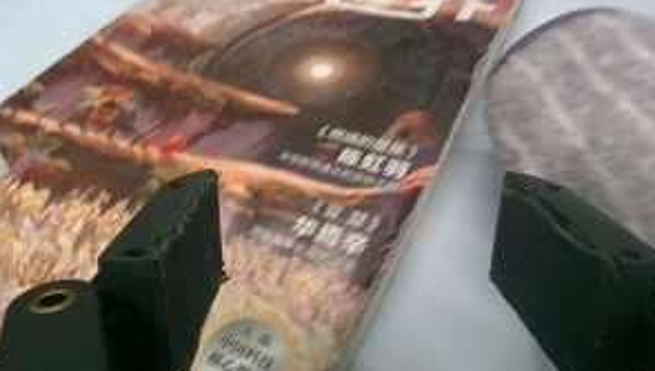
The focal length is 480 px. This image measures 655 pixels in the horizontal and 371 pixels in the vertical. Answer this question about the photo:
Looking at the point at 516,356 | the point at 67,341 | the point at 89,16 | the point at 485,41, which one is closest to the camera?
the point at 67,341

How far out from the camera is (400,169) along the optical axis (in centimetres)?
16.8

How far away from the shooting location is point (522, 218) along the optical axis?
0.293 feet

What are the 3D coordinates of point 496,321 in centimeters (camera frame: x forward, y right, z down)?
(14.5, 5.1, 4.1)

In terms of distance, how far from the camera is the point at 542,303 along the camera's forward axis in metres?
0.083

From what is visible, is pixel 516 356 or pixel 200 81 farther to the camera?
pixel 200 81

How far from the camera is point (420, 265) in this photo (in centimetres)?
15.8

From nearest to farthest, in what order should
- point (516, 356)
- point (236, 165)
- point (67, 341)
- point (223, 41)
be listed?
point (67, 341) < point (516, 356) < point (236, 165) < point (223, 41)

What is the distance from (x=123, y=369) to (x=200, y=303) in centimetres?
1.8

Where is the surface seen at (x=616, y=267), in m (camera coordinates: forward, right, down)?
(0.068, 0.040, 0.011)

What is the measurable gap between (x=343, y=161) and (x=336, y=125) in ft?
0.063

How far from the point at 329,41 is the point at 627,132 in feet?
0.446

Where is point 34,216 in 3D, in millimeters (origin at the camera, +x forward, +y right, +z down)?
(167, -103, 11)

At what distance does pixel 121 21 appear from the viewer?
0.810 feet

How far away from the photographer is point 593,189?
122 mm

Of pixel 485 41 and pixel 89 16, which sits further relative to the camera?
pixel 89 16

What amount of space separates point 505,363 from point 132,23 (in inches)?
8.96

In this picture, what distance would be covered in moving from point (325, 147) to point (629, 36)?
10.1 centimetres

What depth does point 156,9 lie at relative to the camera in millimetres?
251

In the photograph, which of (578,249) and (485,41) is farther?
(485,41)

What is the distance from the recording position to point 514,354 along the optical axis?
0.454 feet

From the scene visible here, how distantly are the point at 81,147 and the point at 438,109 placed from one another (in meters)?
0.140

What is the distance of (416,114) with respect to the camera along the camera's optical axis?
0.604ft
